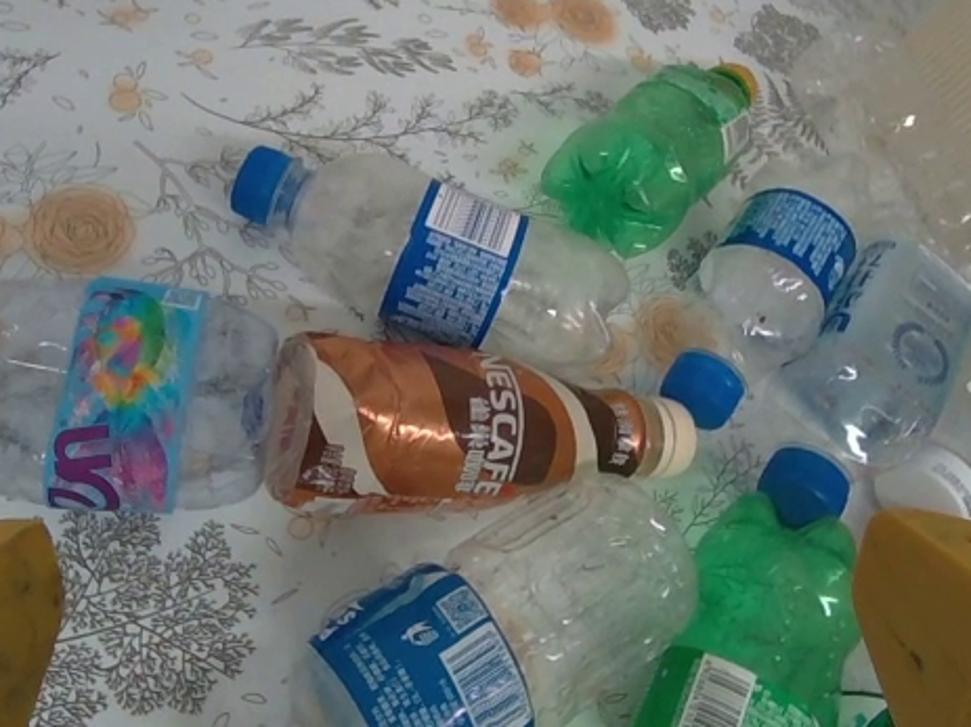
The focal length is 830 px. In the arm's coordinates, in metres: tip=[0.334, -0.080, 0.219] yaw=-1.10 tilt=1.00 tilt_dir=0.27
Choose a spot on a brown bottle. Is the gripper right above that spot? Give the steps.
Brown bottle: at (470, 426)
Going straight down, the gripper lands at: (268, 669)
Error right in the picture: about 0.053 m
Error up in the picture: about 0.069 m
Picture right, in the arm's axes = (cos(yaw), sin(yaw)) = (cos(-1.10), sin(-1.10)) = (0.454, -0.891)
Picture up, in the arm's axes = (-sin(yaw), cos(yaw)) = (0.891, 0.454)
Move = error right * picture right + error up * picture up = 0.053 * (0.454, -0.891) + 0.069 * (0.891, 0.454) = (0.086, -0.016) m
Target = tip + move = (0.334, -0.080) + (0.086, -0.016) = (0.420, -0.096) m
Length of the move = sqrt(0.086^2 + (-0.016)^2) = 0.087 m
Lined up (within 0.02 m)? 0.087 >= 0.02, so no
